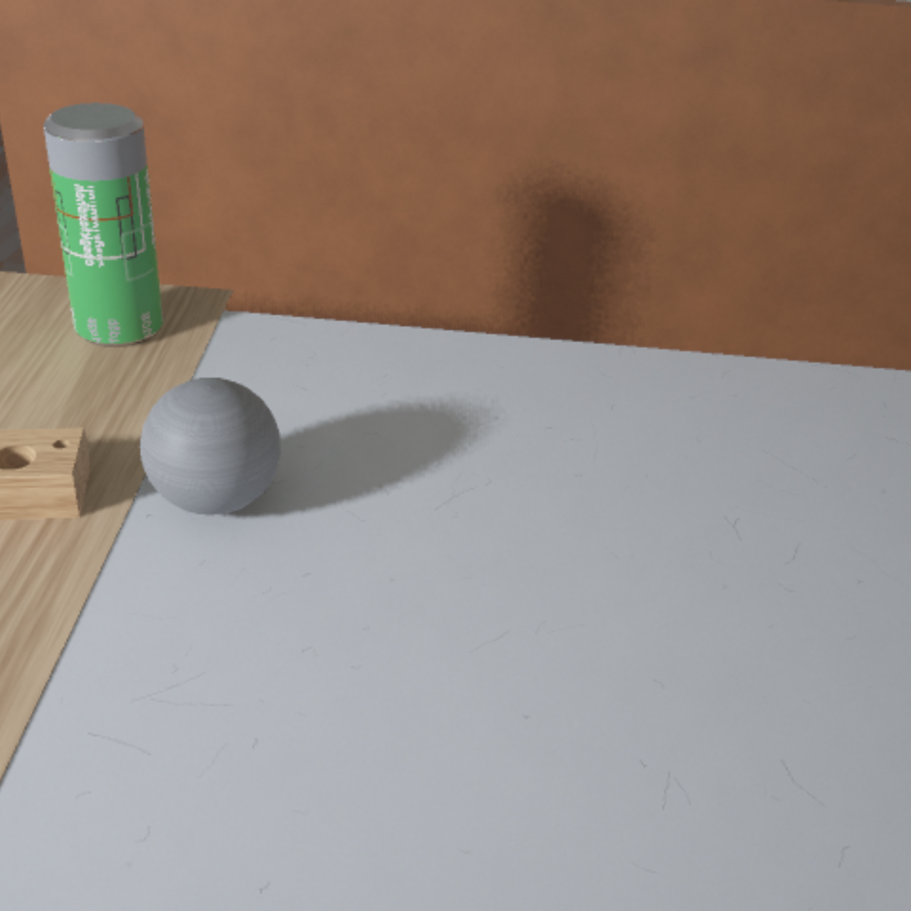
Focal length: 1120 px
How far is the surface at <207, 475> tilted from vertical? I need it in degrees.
10°
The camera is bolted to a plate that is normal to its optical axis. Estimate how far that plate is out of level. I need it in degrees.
55°
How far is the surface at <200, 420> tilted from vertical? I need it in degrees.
56°
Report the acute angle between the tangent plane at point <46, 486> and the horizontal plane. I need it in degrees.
89°
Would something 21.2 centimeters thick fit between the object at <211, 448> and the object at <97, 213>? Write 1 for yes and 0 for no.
0
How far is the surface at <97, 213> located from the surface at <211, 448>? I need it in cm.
19.5 centimeters
